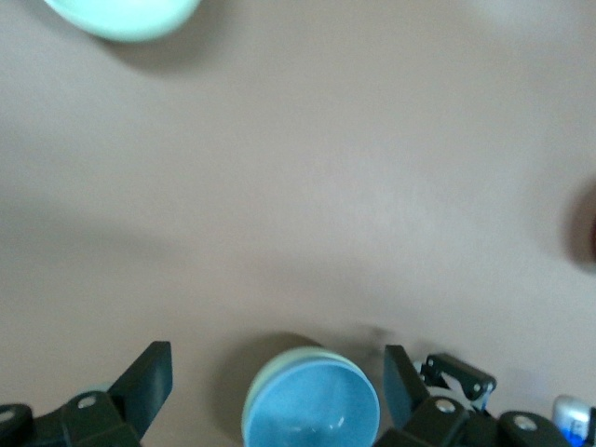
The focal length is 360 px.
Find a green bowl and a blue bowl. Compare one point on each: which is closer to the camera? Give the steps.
Green bowl: pixel (252, 394), depth ≈ 34.0 cm
Blue bowl: pixel (315, 410), depth ≈ 38.5 cm
Compare the depths: 34.0 < 38.5
Closer to the camera: green bowl
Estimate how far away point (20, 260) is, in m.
0.32
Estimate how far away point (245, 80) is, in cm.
34.4
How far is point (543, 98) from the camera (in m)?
0.42
